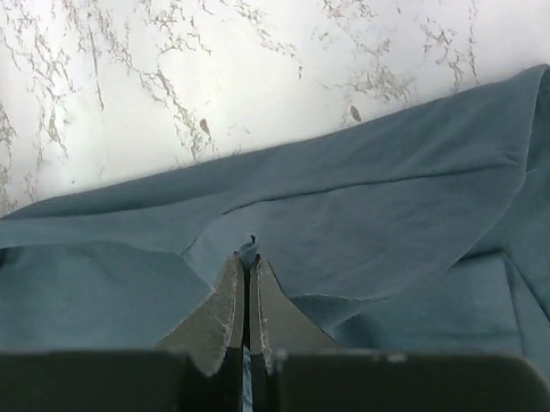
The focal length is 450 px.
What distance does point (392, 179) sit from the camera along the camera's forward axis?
0.295 meters

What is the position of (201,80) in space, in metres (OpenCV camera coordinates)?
(-0.063, -0.107, 0.375)

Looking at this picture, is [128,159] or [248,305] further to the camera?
[128,159]

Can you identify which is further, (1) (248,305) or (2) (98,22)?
(2) (98,22)

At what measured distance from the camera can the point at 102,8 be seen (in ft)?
1.380

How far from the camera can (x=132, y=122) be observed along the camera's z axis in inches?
16.02

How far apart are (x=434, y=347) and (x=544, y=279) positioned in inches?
3.12

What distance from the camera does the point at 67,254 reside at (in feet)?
1.444

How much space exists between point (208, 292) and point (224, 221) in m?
0.072

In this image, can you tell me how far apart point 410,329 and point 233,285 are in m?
0.221

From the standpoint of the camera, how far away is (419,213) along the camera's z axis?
286mm

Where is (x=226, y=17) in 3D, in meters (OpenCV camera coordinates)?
(-0.040, -0.156, 0.365)

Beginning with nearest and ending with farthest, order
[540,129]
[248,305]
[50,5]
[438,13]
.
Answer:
[248,305] < [540,129] < [438,13] < [50,5]

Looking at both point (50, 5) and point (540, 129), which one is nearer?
point (540, 129)

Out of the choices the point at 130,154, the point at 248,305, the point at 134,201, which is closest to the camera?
the point at 248,305

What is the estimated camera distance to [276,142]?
34.8cm

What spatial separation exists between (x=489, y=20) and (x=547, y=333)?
7.70 inches

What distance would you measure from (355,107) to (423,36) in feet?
0.208

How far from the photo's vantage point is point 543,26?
275 millimetres

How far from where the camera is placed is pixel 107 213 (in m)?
0.386

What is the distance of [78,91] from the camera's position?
0.435 metres

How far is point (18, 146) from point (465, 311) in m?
0.465

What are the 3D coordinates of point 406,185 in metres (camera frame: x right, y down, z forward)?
(0.085, -0.013, 0.291)
